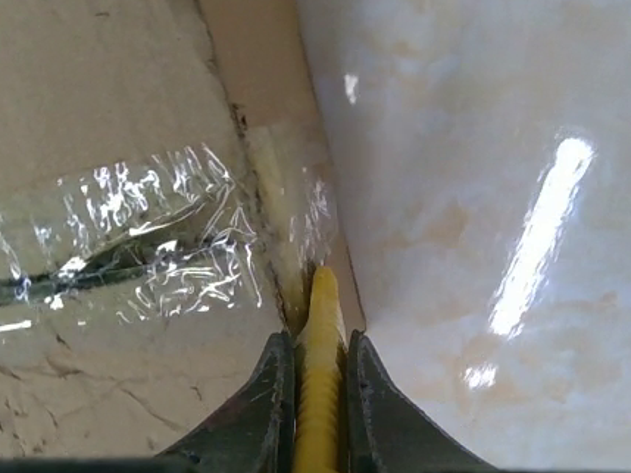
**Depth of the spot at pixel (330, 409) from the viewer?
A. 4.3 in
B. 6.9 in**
A. 4.3 in

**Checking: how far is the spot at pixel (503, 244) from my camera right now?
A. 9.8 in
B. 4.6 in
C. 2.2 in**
A. 9.8 in

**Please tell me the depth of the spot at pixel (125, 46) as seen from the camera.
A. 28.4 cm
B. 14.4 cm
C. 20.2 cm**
B. 14.4 cm

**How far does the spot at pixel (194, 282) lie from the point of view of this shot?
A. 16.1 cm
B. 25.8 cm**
A. 16.1 cm

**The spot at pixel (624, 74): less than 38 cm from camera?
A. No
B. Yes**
B. Yes

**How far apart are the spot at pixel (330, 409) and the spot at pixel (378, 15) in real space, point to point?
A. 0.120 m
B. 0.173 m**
B. 0.173 m

